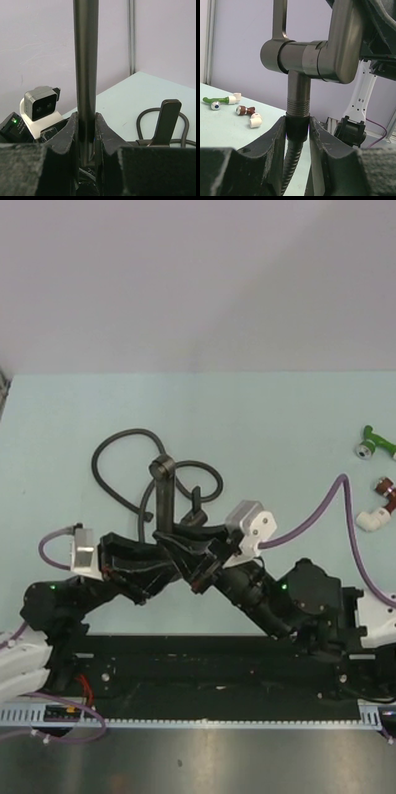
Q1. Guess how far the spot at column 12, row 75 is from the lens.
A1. ~58.8 cm

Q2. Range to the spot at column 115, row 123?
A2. ~64.7 cm

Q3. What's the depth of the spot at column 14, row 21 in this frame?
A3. ~53.0 cm

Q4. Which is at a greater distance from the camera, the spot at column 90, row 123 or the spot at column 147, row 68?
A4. The spot at column 147, row 68

